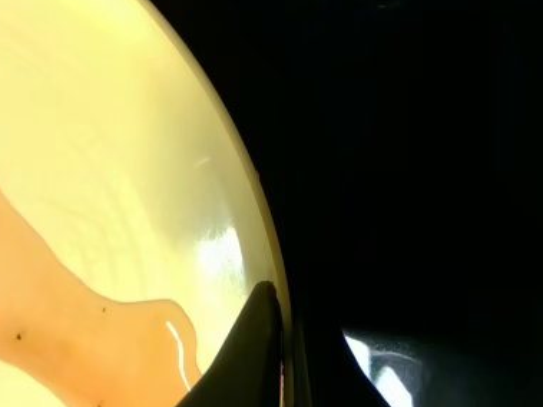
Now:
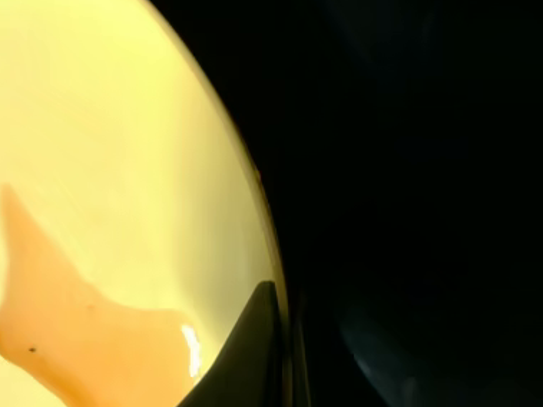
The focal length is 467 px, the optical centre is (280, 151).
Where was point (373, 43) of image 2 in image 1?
out of view
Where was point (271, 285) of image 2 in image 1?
on the gripper
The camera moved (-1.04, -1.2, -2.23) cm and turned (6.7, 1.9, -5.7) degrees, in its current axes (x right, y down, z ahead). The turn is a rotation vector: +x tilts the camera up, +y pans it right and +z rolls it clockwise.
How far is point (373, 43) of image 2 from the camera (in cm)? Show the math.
In image 1: out of view, so can't triangulate
Estimated depth ≈ 11.2 cm
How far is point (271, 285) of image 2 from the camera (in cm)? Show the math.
In image 1: it moves with the camera, so can't triangulate
Estimated depth ≈ 9.1 cm
